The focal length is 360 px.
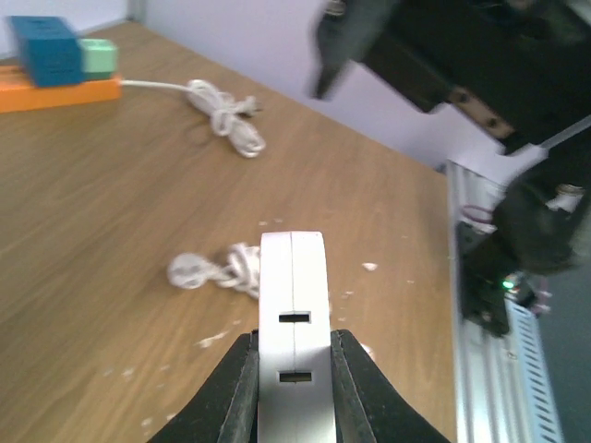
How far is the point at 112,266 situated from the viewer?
1.150 ft

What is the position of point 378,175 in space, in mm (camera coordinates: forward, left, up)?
(631, -146, 86)

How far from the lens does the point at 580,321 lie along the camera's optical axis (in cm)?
54.8

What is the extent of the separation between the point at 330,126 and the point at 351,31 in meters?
0.601

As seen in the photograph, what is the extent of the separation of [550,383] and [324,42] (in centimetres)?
50.3

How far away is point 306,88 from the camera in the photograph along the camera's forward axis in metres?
0.738

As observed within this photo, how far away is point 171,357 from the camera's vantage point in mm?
312

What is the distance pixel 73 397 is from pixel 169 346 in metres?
0.078

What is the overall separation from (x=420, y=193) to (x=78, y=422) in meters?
0.573

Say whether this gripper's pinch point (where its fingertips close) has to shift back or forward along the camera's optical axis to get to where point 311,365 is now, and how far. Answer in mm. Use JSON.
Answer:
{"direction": "back", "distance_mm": 17}

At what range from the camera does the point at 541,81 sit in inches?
5.90

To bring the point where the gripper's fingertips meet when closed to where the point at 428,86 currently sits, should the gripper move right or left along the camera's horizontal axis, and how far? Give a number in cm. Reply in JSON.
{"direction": "right", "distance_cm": 6.2}

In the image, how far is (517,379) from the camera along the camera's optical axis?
1.403 ft

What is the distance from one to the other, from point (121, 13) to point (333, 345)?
863 mm

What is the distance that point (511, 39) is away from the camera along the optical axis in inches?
5.66

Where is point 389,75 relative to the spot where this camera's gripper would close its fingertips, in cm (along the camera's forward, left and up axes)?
(7.6, -4.4, 10.6)

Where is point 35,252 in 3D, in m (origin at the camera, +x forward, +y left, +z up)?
(0.334, 0.241, -0.025)

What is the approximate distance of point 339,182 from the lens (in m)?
0.578

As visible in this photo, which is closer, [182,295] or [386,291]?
[182,295]

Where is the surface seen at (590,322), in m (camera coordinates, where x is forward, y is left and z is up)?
(0.555, -0.459, -0.150)

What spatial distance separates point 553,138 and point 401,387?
29.0 cm

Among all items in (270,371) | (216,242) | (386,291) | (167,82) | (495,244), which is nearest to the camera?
(270,371)

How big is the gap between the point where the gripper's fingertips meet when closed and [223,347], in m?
0.260

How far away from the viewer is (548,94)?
153 mm

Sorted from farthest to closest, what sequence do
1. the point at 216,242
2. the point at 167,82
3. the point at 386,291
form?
1. the point at 167,82
2. the point at 386,291
3. the point at 216,242

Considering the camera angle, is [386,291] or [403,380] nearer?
[403,380]

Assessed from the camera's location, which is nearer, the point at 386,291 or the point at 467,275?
the point at 386,291
